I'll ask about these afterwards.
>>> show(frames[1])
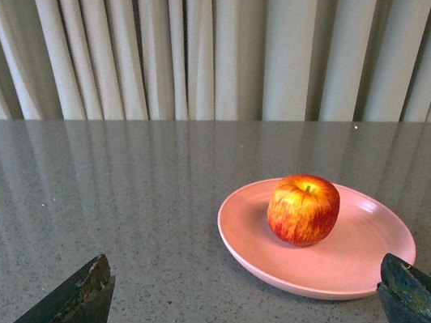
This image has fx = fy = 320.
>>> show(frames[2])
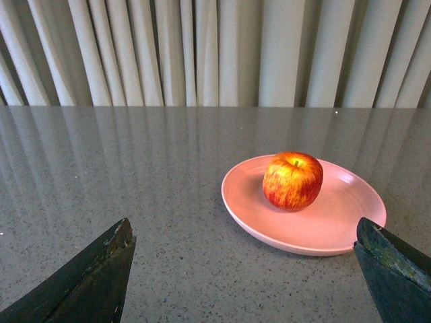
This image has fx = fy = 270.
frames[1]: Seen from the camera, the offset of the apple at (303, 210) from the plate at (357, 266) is 56 mm left, 56 mm up and 11 mm back.
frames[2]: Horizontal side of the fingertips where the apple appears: right
